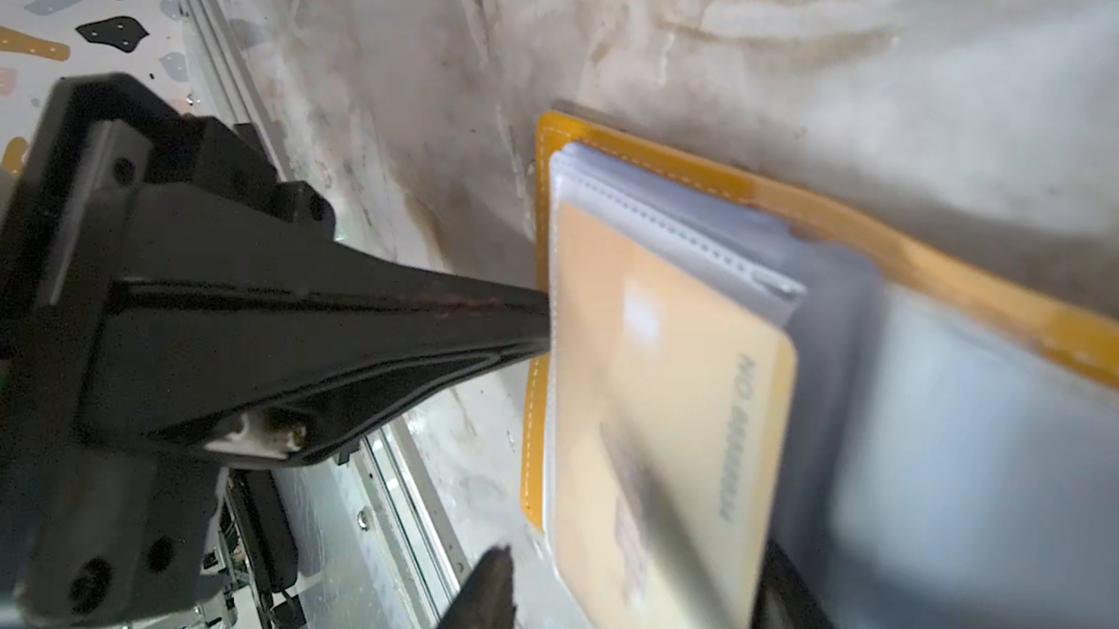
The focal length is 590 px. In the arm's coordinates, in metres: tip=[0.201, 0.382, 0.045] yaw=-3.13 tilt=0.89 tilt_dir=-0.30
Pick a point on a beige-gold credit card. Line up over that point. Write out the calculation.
Beige-gold credit card: at (676, 371)
Spot straight below the gripper: (659, 554)
Gap right in the picture ≈ 0.003 m
Gap up in the picture ≈ 0.032 m
Picture right, in the arm's axes = (cos(yaw), sin(yaw)) = (cos(-3.13), sin(-3.13)) = (-1.000, -0.012)
Picture up, in the arm's axes = (-sin(yaw), cos(yaw)) = (0.012, -1.000)
Move = gap right × picture right + gap up × picture up = 0.003 × (-1.000, -0.012) + 0.032 × (0.012, -1.000) = (-0.003, -0.032) m
Goal = tip + move = (0.201, 0.382) + (-0.003, -0.032) = (0.198, 0.350) m
Distance to move = √((-0.003)² + (-0.032)²) = 0.032 m
Lined up to begin with (within 0.02 m)? 0.032 ≥ 0.02, so no
